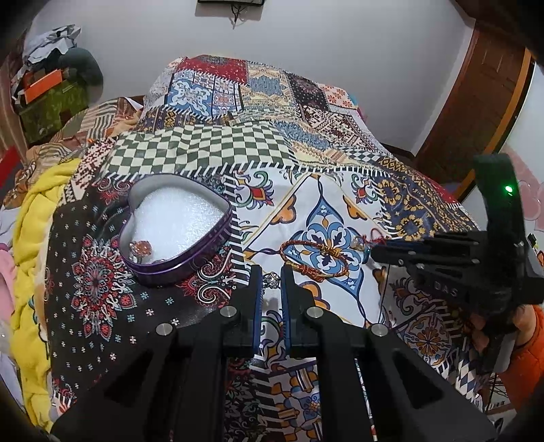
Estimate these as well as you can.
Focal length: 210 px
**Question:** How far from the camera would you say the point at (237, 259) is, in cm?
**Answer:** 17.6 cm

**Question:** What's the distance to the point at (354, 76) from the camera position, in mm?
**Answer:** 1244 mm

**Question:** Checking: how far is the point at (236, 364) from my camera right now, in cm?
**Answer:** 11.5 cm

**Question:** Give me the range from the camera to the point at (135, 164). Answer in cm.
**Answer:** 20.9 cm

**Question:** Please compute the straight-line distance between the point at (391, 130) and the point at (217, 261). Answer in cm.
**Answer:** 215.2 cm

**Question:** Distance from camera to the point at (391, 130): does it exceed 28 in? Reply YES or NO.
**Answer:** YES

